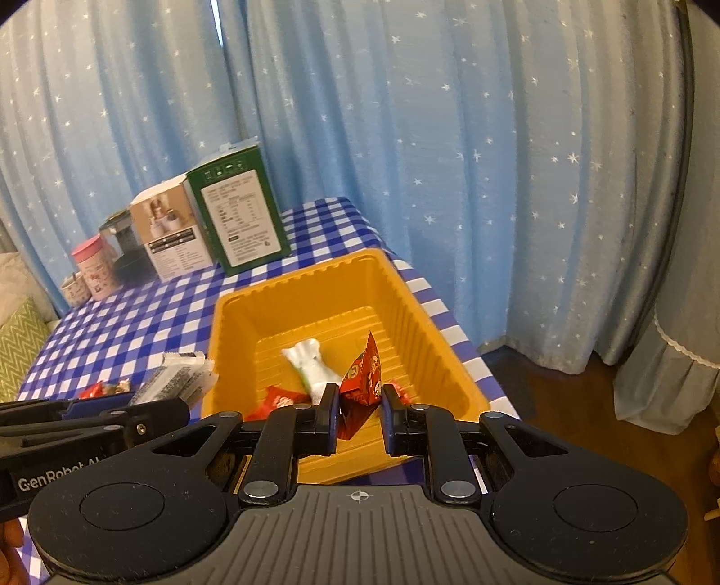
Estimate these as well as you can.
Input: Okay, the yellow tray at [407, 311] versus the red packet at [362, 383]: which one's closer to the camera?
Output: The red packet.
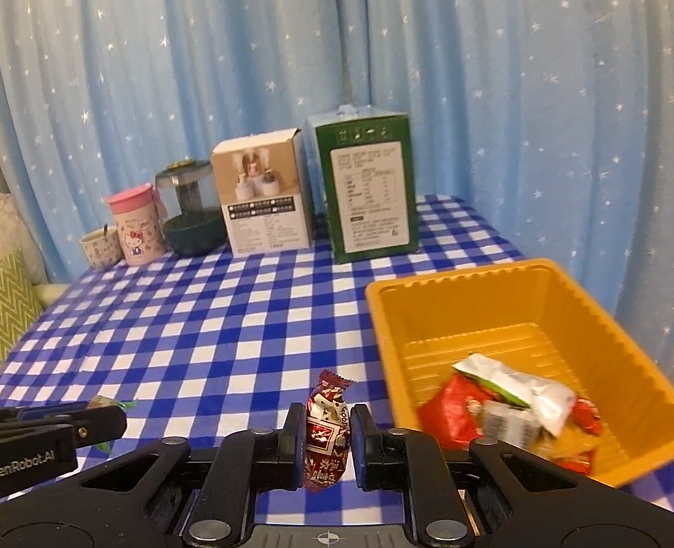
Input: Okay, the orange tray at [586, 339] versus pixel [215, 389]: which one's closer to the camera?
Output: The orange tray at [586, 339].
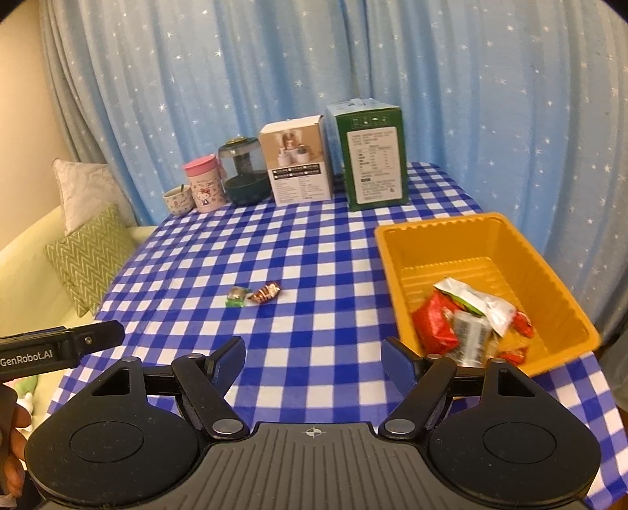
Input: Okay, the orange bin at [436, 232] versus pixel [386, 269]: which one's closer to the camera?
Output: Pixel [386, 269].
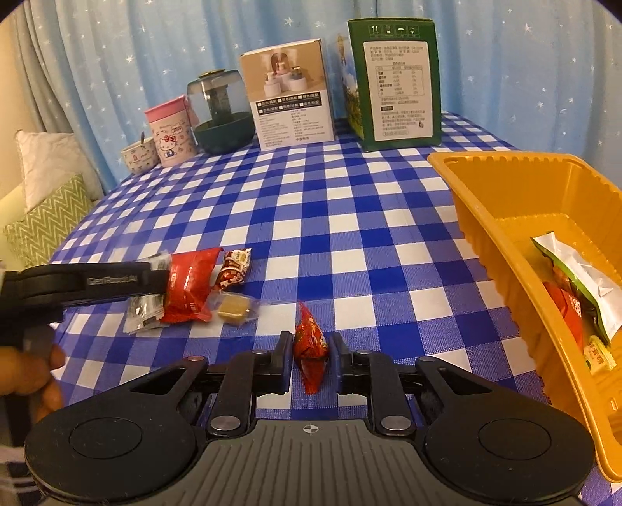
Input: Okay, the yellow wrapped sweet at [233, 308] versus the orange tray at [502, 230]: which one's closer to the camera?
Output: The orange tray.
